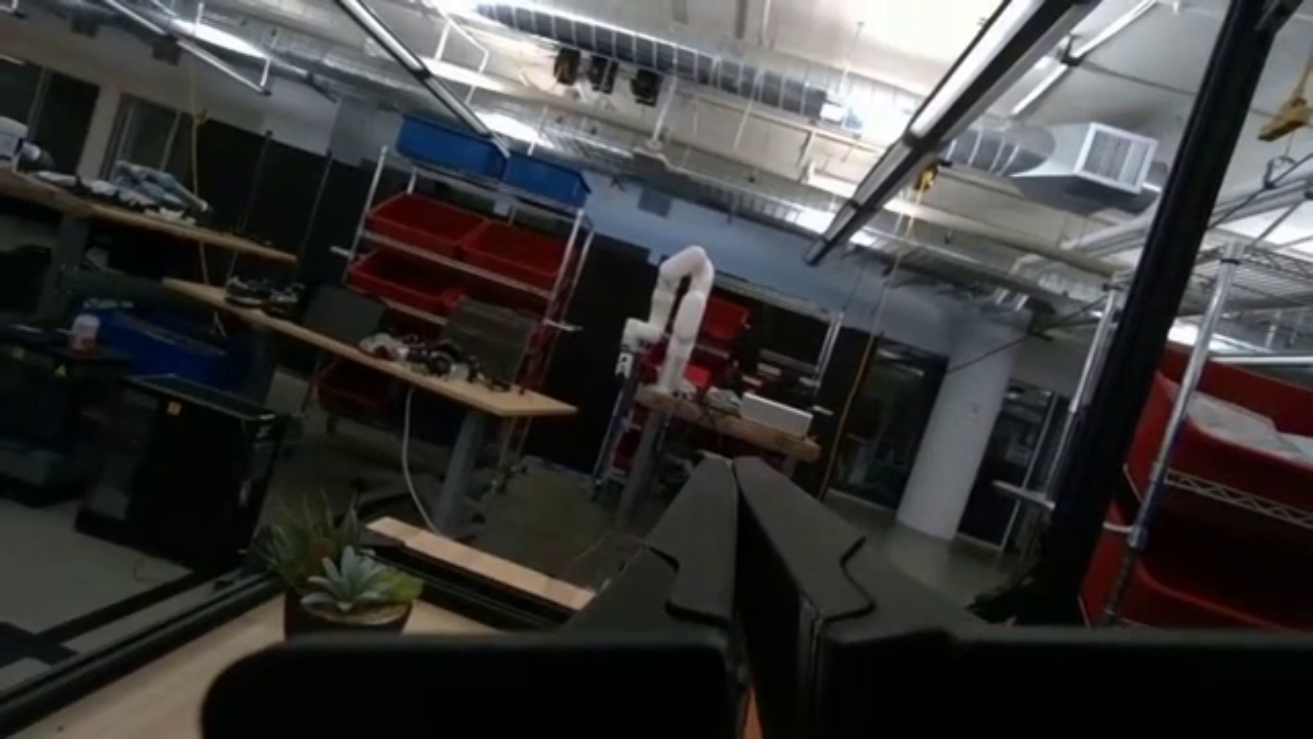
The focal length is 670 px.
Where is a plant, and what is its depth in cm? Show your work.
Location: (357, 584)
Edges: (319, 575), (420, 592)
Size in the image = √((420 − 319)² + (592 − 575)²) = 102 px
True size ≈ 8.6 cm
Depth = focal length × true size ÷ size in the image = 670 × 8.6 ÷ 102 = 56.5 cm
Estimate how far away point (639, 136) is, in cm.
441.6
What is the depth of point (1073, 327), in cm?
464.9
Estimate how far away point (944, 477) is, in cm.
463.9
